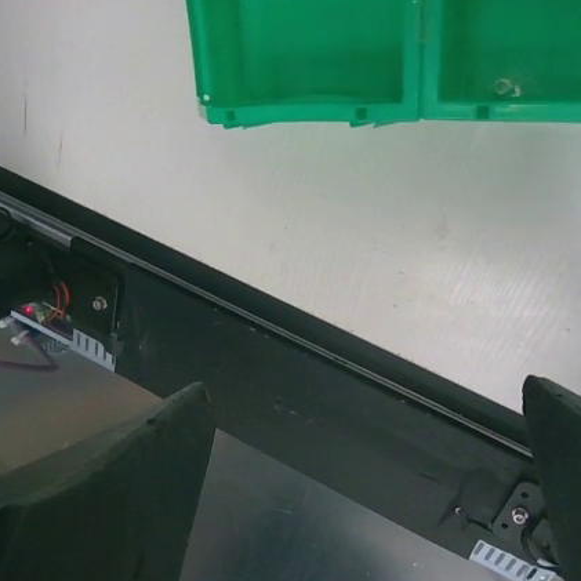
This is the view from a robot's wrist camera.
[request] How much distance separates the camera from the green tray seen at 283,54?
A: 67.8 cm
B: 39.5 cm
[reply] B
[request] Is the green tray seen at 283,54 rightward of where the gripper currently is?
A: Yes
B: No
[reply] B
